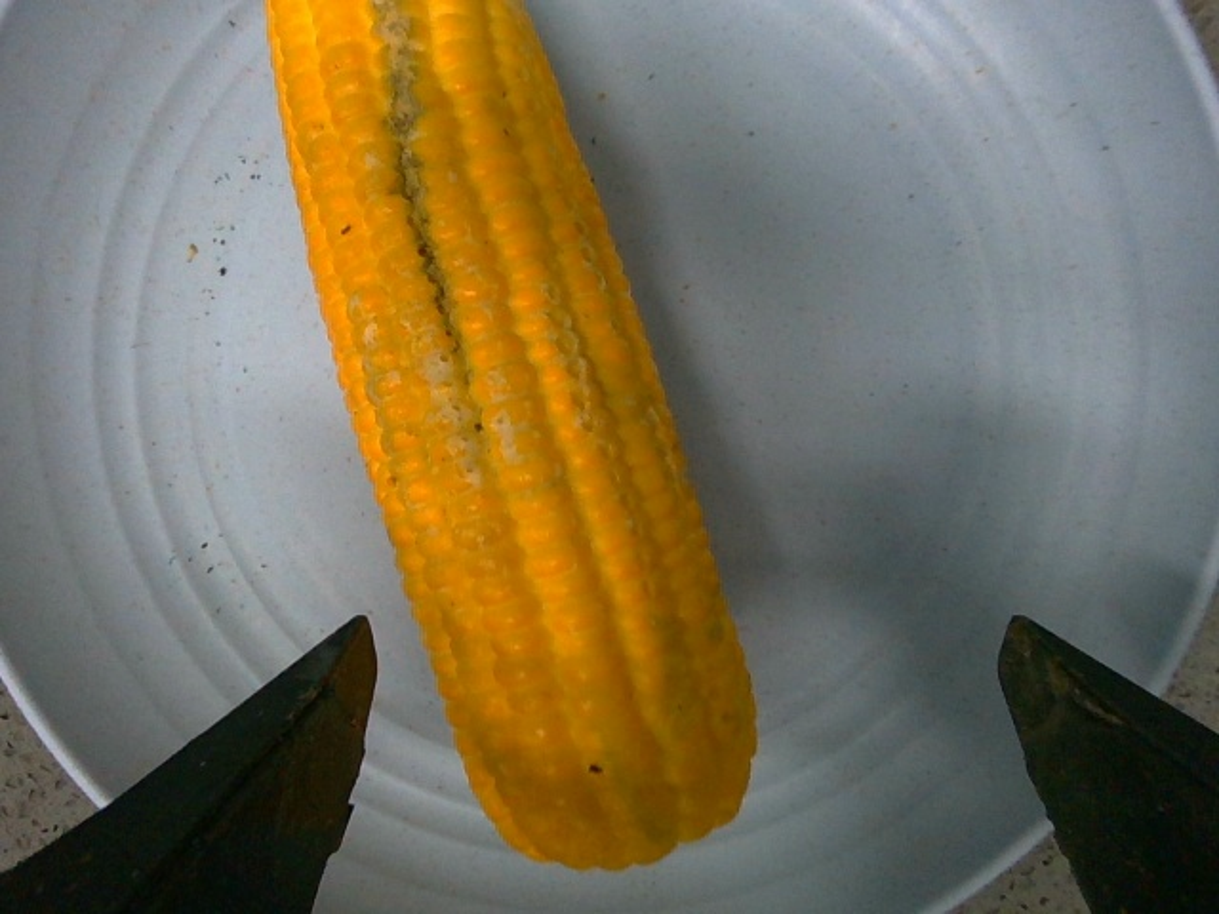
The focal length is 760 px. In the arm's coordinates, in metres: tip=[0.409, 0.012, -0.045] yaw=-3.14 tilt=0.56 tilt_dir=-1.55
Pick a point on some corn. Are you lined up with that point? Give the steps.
Corn: at (501, 381)
Spot straight below the gripper: (669, 635)
Offset right in the picture ≈ -0.022 m
Offset up in the picture ≈ 0.033 m
Picture right, in the arm's axes = (cos(yaw), sin(yaw)) = (cos(-3.14), sin(-3.14)) = (-1.000, -0.002)
Picture up, in the arm's axes = (-sin(yaw), cos(yaw)) = (0.002, -1.000)
Move = offset right × picture right + offset up × picture up = -0.022 × (-1.000, -0.002) + 0.033 × (0.002, -1.000) = (0.022, -0.033) m
Goal = tip + move = (0.409, 0.012) + (0.022, -0.033) = (0.431, -0.021) m
Distance to move = √(0.022² + (-0.033)²) = 0.040 m
Lined up (within 0.02 m)? 0.040 ≥ 0.02, so no
